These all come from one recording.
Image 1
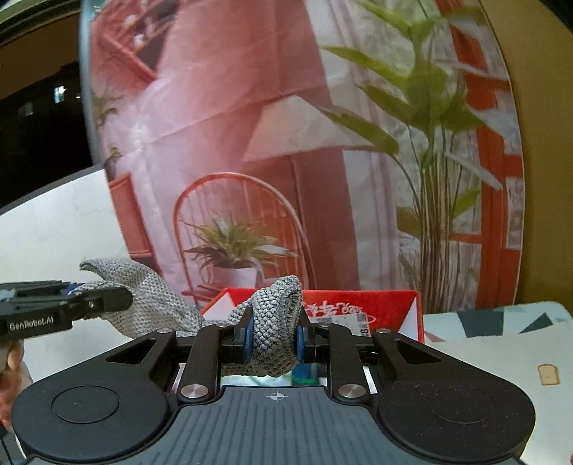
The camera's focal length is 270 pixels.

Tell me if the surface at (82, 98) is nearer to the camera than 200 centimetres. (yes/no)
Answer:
yes
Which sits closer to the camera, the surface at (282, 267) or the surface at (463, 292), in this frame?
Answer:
the surface at (463, 292)
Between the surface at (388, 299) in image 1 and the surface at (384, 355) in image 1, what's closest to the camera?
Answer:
the surface at (384, 355) in image 1
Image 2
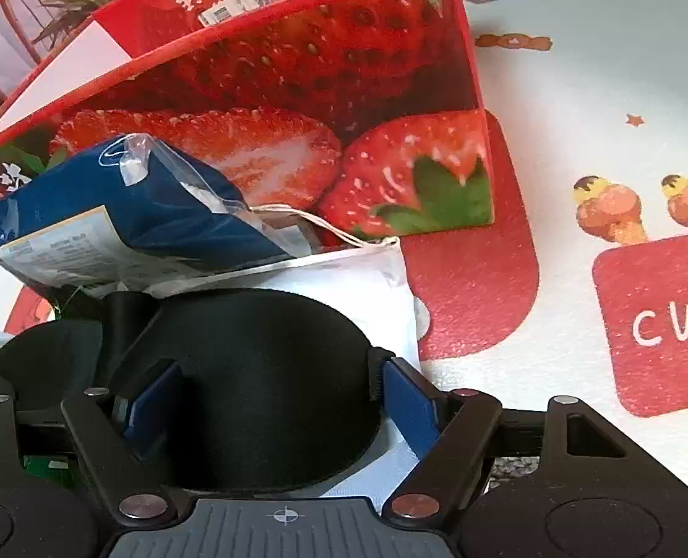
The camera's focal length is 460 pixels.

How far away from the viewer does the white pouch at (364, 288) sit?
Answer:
21.9 centimetres
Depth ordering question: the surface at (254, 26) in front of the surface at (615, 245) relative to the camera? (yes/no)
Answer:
yes
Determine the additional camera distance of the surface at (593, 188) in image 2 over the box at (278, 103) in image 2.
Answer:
4.1 centimetres
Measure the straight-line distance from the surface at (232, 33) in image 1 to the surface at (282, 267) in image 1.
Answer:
63.1 centimetres
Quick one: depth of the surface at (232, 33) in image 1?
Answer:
49.9 centimetres
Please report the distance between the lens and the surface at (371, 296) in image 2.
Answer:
21.7 centimetres
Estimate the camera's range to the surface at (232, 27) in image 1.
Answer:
49.0 centimetres
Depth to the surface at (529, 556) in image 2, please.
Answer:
4.8 centimetres
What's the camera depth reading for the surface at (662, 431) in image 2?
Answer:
14.1 centimetres
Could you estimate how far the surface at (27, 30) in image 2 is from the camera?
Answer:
58.5 centimetres
